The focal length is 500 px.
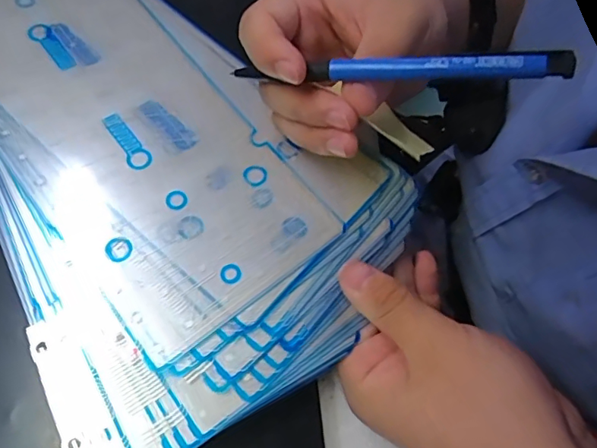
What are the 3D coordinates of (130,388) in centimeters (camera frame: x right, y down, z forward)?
(-6.9, 6.8, 20.7)

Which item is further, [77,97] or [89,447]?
[77,97]

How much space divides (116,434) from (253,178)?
0.420 ft

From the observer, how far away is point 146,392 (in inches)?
8.13

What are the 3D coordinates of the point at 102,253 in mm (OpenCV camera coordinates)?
(-88, 13, 226)

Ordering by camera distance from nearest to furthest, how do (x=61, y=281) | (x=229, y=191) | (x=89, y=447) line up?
1. (x=89, y=447)
2. (x=61, y=281)
3. (x=229, y=191)

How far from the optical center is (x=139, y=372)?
0.209 meters

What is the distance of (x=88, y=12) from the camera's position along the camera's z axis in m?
0.283

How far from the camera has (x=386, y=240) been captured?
0.243 meters

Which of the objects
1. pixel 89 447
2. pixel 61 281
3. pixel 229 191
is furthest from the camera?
pixel 229 191

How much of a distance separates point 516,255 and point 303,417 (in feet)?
0.499

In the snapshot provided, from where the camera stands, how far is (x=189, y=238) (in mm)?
232

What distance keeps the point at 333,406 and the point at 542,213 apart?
15.3 centimetres

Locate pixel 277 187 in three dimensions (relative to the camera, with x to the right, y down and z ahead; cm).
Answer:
(-1.0, -1.8, 24.7)

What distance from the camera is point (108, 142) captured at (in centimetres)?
25.0

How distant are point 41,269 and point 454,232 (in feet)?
0.996

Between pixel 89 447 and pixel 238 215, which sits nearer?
pixel 89 447

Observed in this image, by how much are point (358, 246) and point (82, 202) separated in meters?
0.130

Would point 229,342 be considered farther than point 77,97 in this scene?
No

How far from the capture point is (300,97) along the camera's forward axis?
220 mm

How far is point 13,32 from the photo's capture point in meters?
0.272

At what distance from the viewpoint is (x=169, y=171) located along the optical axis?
247mm

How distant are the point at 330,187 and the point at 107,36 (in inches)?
5.92
